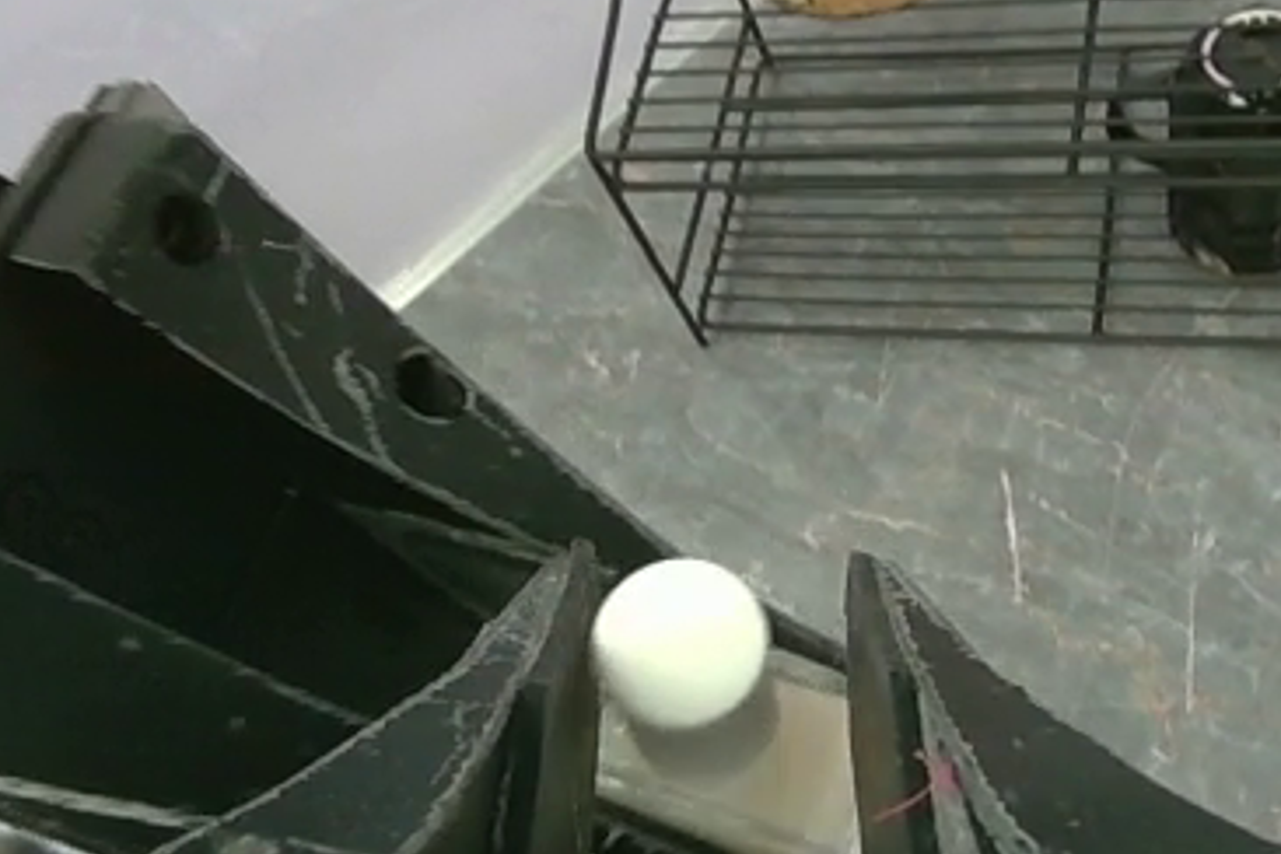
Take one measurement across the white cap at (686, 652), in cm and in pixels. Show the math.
Actual size: about 2.0 cm
Edges: (653, 566), (715, 726)
Size in the image = sqrt((715 - 653)^2 + (726 - 566)^2) = 172 px
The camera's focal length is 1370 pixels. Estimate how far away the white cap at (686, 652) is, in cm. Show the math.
Distance from the camera = focal length * actual size / size in the image = 1370 * 2.0 / 172 = 15.9 cm
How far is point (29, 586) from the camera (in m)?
0.13
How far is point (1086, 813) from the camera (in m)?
0.08
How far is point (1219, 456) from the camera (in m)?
0.65
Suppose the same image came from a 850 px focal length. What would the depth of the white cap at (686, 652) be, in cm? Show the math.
Distance from the camera = focal length * actual size / size in the image = 850 * 2.0 / 172 = 9.9 cm
